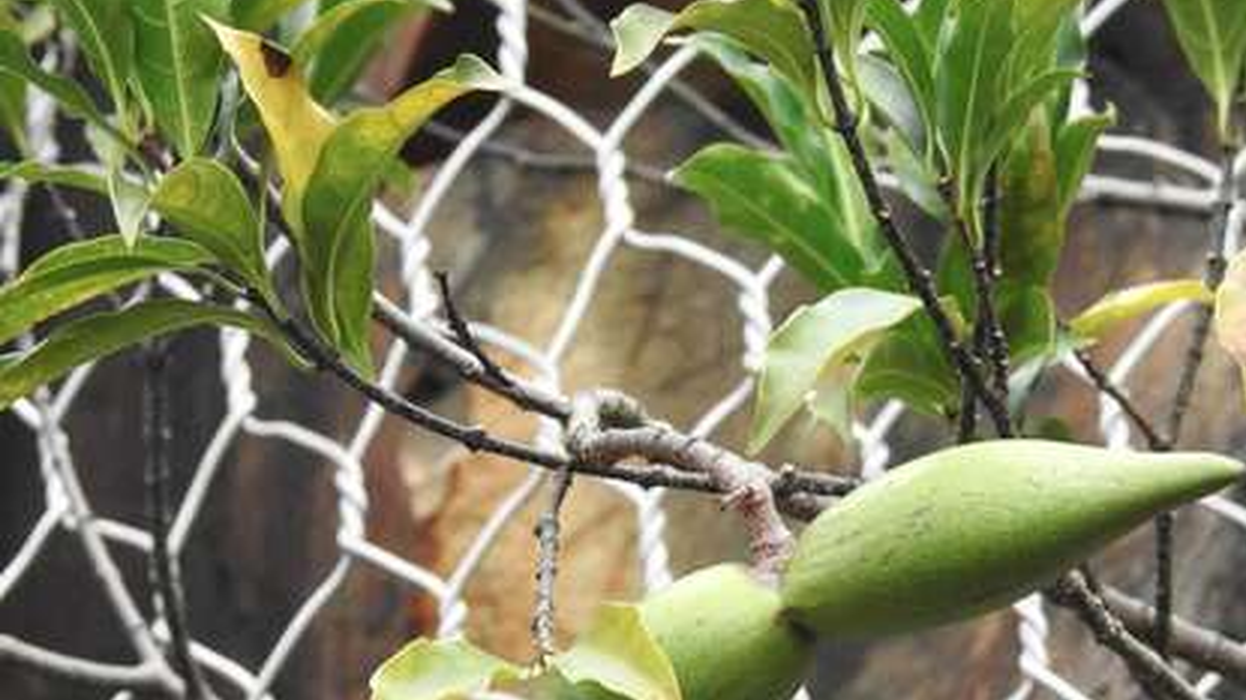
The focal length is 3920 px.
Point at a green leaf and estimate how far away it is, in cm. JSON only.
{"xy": [355, 196], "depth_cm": 64.9}
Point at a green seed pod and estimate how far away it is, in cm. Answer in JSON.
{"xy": [977, 530], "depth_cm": 53.0}
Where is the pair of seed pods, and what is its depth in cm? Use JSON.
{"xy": [773, 635], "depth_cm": 53.8}
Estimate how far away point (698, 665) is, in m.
0.537
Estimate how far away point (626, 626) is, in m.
0.527
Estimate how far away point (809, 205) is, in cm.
75.6
